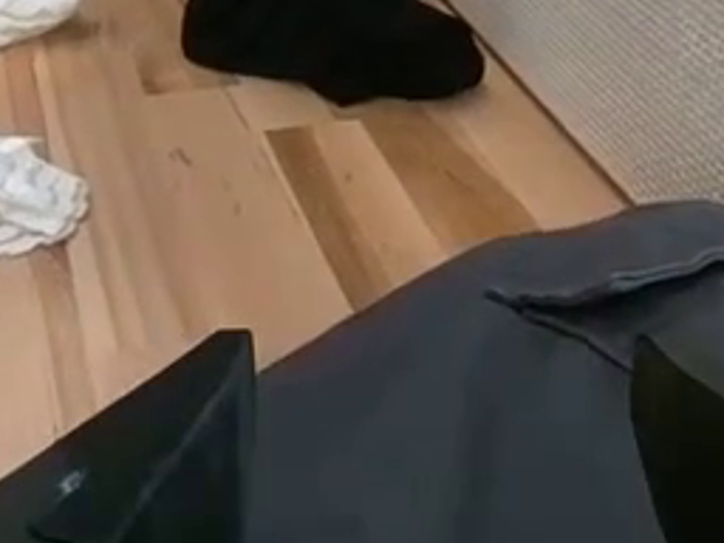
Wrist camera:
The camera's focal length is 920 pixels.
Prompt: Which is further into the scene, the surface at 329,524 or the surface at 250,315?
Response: The surface at 250,315.

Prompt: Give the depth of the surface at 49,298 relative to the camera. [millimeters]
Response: Approx. 309mm.

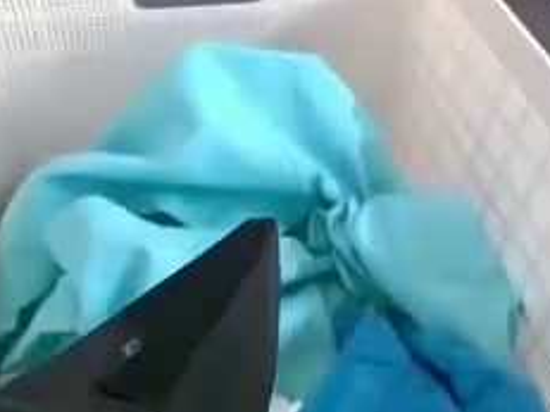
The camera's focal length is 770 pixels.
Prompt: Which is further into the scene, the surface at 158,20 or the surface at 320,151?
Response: The surface at 158,20.

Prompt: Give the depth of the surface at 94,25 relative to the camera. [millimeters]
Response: Approx. 461mm.

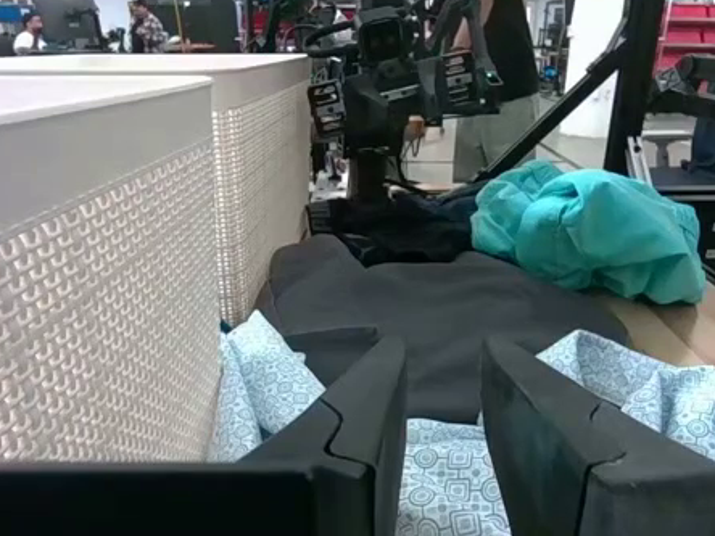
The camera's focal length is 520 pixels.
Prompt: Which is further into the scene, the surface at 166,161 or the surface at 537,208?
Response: The surface at 537,208.

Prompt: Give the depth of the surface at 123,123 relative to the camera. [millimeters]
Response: Approx. 183mm.

